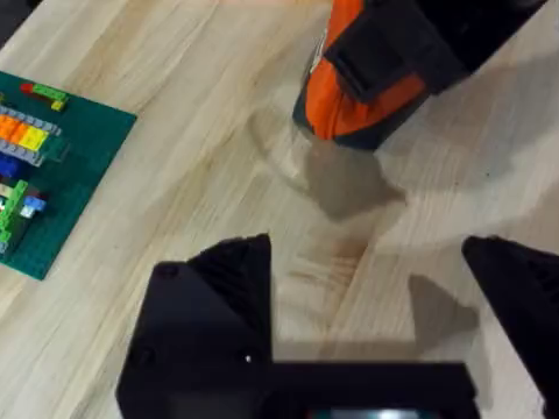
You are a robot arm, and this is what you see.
> Say which is nearer to the lens: the point at (106, 377) or the point at (493, 75).
The point at (106, 377).
> what is distance of the point at (358, 271) to the camera
(in cm)
31.9 cm.
> Camera-to-point at (104, 212) range? (in cm)
35.1 cm.
> Can you estimate how far the point at (312, 231) is from the point at (104, 212)? (in cm)
17.4 cm.
> From the camera's point of view, is the point at (283, 380) more than 30 cm away? True or false?
False.
> So how far is the point at (493, 75) from the point at (386, 347)? (in cm)
25.2 cm.
> Any idea how far the point at (358, 271) is from the point at (283, 380)? (in cm)
20.7 cm.
